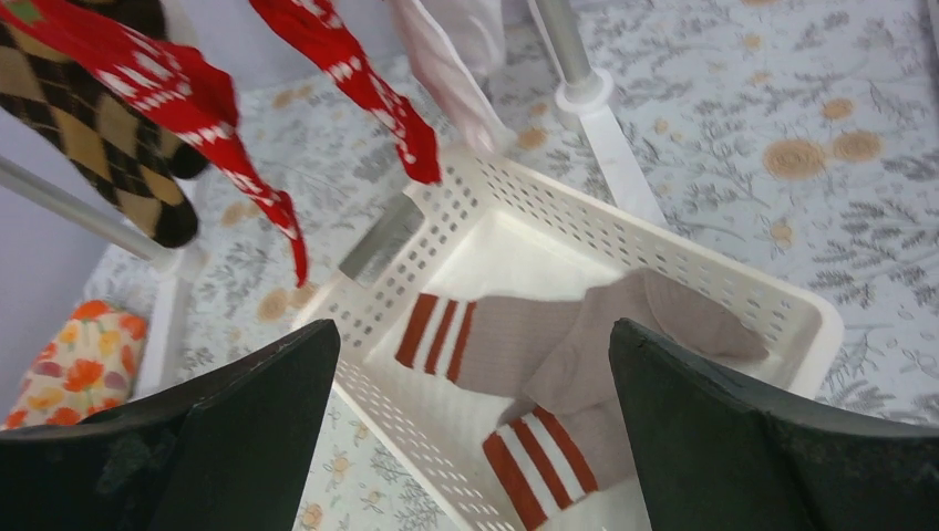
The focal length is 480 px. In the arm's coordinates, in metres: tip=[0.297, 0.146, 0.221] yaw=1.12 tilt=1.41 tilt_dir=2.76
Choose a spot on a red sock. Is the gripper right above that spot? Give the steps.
Red sock: pixel (337, 52)
Where the gripper would land: (593, 441)
Offset right in the picture ≈ -0.070 m
Offset up in the picture ≈ 0.159 m
Picture right, in the arm's axes = (cos(yaw), sin(yaw)) = (cos(1.12), sin(1.12)) = (0.436, 0.900)
Picture up, in the arm's axes = (-sin(yaw), cos(yaw)) = (-0.900, 0.436)
Move = offset right × picture right + offset up × picture up = -0.070 × (0.436, 0.900) + 0.159 × (-0.900, 0.436) = (-0.174, 0.006) m
Target = tip + move = (0.297, 0.146) + (-0.174, 0.006) = (0.123, 0.152) m
Distance to move = √((-0.174)² + 0.006²) = 0.174 m
Lined up (within 0.02 m)? 0.174 ≥ 0.02, so no
